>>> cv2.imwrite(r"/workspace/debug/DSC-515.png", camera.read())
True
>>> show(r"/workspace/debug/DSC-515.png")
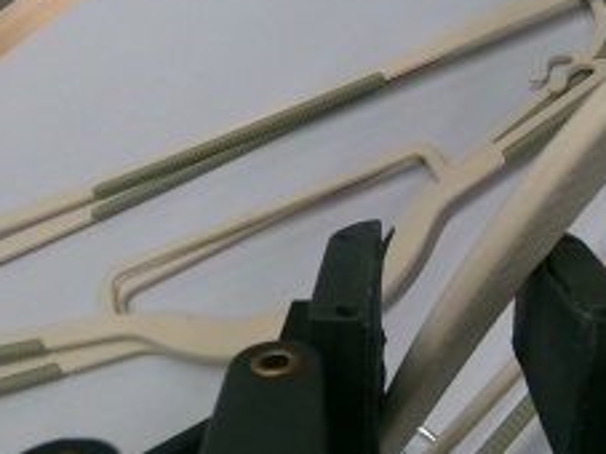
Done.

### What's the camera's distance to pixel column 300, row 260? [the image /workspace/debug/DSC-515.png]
24.5 centimetres

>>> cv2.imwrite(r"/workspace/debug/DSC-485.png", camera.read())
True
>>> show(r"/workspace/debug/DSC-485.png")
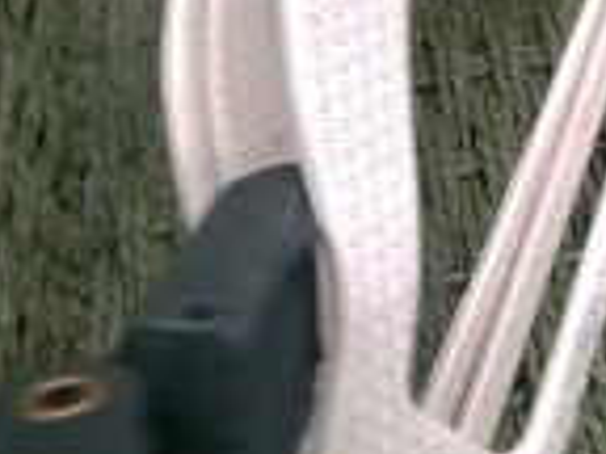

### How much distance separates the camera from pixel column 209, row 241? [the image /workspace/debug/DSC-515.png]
26.1 centimetres

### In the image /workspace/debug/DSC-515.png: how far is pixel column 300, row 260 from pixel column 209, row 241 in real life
4.3 centimetres

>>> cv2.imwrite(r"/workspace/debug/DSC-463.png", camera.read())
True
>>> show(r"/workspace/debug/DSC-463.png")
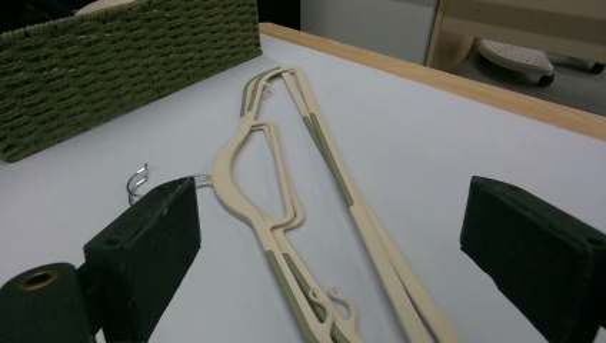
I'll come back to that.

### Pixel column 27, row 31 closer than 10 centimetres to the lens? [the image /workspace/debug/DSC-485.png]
no

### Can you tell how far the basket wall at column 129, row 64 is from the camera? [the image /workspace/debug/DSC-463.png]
38.2 centimetres

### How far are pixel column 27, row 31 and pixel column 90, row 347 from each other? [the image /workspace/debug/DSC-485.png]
6.3 centimetres

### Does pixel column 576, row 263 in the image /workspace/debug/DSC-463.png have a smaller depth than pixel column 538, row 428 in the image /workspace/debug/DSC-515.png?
yes

